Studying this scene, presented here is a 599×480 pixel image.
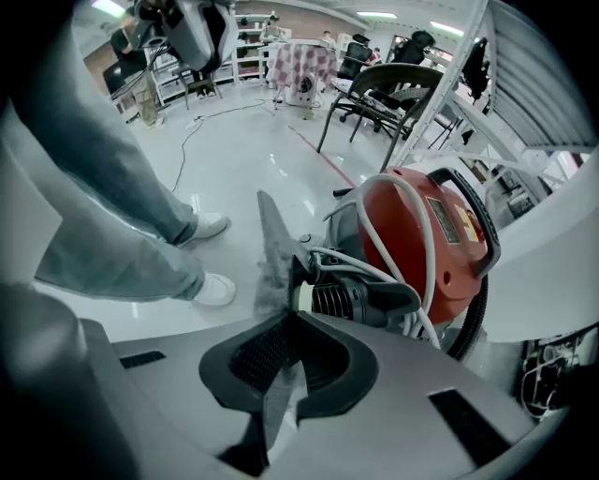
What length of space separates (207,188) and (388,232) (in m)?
0.805

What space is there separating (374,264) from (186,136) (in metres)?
1.511

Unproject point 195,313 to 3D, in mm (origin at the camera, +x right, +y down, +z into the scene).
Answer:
(-387, 281, 434)

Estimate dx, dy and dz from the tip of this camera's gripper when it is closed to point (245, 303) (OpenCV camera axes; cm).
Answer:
(-17.8, 17.6, 36.3)

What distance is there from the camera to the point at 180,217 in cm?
38.3

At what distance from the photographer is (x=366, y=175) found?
0.782 meters

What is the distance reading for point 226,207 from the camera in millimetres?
612

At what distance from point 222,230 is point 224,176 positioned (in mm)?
336

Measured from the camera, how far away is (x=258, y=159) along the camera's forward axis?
0.761 metres

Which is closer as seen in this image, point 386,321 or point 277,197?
point 386,321

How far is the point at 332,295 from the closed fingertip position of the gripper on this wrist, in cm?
4.3

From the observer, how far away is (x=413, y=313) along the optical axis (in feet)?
0.327

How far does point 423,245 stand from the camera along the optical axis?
0.308ft

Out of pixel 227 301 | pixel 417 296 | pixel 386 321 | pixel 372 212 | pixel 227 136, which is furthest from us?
pixel 227 136

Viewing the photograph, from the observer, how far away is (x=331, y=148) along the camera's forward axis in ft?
2.865

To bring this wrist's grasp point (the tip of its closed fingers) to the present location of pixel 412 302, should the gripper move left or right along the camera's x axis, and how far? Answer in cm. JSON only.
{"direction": "right", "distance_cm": 9.0}

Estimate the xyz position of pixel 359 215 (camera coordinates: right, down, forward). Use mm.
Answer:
(63, -24, 134)

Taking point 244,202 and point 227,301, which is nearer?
point 227,301

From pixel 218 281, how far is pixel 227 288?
4.0 cm

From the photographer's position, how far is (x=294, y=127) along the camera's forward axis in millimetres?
970

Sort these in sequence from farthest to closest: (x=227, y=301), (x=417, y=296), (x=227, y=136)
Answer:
(x=227, y=136)
(x=227, y=301)
(x=417, y=296)

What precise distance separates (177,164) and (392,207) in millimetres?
1153

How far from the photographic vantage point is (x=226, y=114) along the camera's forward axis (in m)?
1.030

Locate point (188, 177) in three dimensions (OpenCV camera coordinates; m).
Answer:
(-0.629, -0.360, 0.666)

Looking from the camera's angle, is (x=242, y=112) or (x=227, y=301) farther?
(x=242, y=112)

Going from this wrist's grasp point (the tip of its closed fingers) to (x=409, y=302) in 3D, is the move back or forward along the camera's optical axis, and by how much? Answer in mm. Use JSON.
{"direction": "back", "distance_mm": 24}

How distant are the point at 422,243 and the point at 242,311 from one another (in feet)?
1.750
